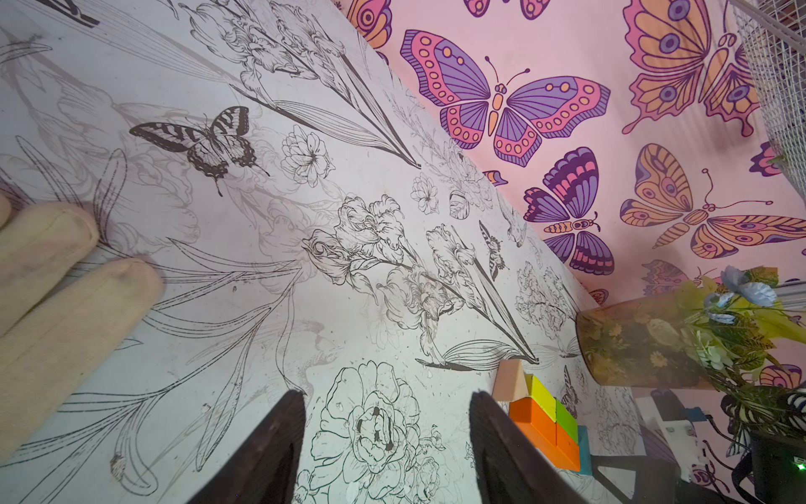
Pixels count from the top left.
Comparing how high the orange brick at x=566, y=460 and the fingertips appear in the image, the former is lower.
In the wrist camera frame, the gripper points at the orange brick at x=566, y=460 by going down.
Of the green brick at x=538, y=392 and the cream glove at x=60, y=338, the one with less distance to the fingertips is the cream glove.
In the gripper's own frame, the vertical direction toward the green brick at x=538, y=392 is down.
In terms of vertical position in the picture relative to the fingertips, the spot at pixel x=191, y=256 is further up.
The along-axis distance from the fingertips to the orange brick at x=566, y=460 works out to 14.2 cm.
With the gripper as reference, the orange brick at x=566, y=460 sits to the right.
